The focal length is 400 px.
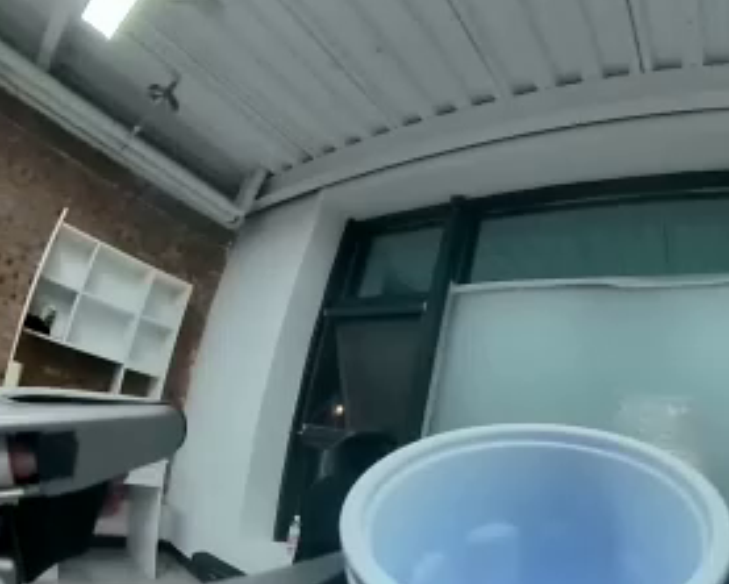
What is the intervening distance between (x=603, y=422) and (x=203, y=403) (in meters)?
2.671

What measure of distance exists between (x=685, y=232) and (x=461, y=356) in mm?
1303

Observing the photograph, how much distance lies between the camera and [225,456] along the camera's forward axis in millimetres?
2536

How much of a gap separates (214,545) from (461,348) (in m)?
2.007

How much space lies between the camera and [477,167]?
2.101 meters

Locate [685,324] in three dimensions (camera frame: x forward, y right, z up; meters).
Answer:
(1.271, 1.293, -0.099)

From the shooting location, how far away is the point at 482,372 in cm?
186.6

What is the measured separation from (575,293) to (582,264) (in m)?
0.221

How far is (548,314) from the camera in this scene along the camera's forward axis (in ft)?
5.713

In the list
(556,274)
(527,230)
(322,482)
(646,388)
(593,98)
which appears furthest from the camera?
(527,230)

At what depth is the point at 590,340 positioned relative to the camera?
1.544 m

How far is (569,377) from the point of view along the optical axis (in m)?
1.547

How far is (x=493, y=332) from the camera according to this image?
191.4 centimetres

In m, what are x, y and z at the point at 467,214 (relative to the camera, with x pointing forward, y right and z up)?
(2.369, 0.586, 0.477)

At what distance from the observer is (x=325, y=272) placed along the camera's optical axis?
2.839 metres

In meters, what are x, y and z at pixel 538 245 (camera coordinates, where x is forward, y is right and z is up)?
(2.046, 0.916, 0.277)

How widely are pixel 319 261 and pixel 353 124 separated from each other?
89.1cm

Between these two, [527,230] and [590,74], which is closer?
[590,74]

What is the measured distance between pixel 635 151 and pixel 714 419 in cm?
130.2

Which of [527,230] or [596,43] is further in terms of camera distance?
[527,230]

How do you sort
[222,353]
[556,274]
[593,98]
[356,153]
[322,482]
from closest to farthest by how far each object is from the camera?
[322,482] → [593,98] → [556,274] → [356,153] → [222,353]

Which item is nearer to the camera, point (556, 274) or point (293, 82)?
point (556, 274)

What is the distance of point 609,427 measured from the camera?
4.386 feet
